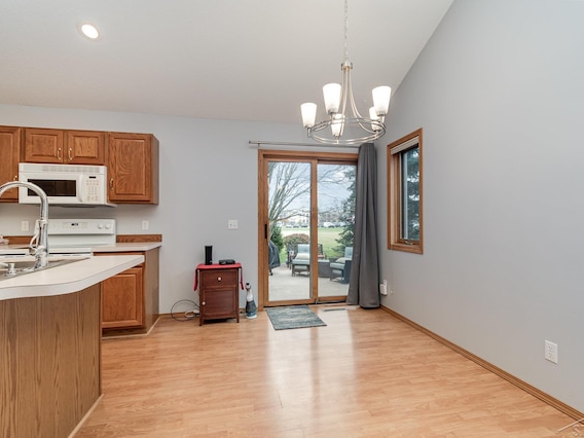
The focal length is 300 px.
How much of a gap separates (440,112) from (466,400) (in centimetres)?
243

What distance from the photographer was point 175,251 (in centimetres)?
368

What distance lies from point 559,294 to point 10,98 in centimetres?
524

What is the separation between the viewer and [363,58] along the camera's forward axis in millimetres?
3179

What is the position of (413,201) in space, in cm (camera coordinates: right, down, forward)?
(145, -21, 357)

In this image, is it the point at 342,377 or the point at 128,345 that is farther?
the point at 128,345

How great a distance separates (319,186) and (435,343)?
2.38 metres

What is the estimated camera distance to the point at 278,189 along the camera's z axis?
413 centimetres

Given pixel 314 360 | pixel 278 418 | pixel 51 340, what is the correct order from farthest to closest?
pixel 314 360
pixel 278 418
pixel 51 340

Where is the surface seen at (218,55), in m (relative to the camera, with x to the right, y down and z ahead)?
(-0.74, -1.65, 3.01)

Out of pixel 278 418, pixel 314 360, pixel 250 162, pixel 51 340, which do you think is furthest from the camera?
pixel 250 162

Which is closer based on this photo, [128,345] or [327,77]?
[128,345]

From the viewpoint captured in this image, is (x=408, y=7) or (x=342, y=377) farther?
(x=408, y=7)

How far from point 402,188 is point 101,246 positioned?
3.54 m

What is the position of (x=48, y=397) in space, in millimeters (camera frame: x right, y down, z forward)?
(-1172, 859, 1436)

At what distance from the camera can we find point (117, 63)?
117 inches

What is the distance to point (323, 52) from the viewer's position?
3070 millimetres

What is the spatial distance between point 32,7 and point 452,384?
4393 mm

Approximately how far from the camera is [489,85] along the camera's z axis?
7.82 ft

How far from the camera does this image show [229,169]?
3.85 metres

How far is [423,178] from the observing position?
3202 millimetres

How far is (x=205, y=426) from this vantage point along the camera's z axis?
1695 mm

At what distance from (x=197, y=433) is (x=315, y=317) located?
2.14 meters
